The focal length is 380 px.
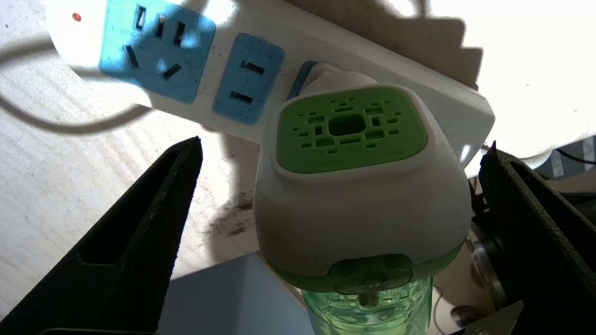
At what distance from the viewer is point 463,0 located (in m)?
0.16

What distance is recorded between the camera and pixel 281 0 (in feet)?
0.48

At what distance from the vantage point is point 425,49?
0.17 m

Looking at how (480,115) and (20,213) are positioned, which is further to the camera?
(20,213)

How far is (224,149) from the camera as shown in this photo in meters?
0.20

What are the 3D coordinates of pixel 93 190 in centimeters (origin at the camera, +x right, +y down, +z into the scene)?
(-11.1, 1.3, 21.0)

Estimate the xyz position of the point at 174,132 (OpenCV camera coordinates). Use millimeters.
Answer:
(-61, -17, 191)

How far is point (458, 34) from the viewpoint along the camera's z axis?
0.541 ft

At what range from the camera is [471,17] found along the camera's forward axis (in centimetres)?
16.1

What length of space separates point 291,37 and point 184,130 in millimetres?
82

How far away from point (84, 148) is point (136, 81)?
72 millimetres

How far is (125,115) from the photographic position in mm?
185

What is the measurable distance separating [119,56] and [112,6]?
0.02m

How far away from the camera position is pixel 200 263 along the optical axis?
24.6 cm

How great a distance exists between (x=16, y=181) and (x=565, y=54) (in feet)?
0.93

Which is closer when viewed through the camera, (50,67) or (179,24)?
(179,24)

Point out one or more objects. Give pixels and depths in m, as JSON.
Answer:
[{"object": "power strip", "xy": [265, 66], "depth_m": 0.141}]

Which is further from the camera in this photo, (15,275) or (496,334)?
(496,334)
